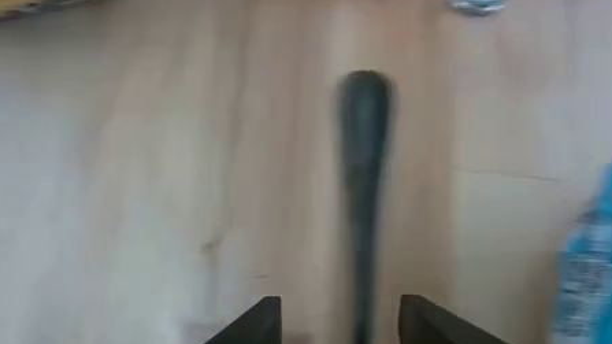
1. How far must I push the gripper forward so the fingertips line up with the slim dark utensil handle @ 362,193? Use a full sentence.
The forward offset of the slim dark utensil handle @ 362,193 from the gripper's fingertips along the tool axis is 4.9 centimetres.
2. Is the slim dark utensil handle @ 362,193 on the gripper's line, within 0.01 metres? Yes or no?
No.
